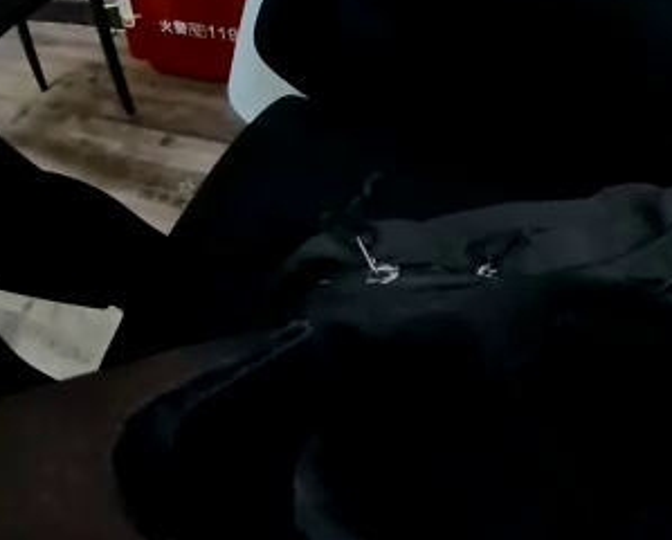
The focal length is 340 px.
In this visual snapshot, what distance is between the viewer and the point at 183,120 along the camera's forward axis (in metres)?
0.82

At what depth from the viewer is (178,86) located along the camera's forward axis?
33.34 inches

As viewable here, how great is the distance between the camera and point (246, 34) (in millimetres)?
282

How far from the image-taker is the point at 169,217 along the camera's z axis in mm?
745

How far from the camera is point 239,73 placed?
322 mm

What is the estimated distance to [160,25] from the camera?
2.332 feet

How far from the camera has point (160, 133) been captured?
0.80m

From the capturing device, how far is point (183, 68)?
82.9cm
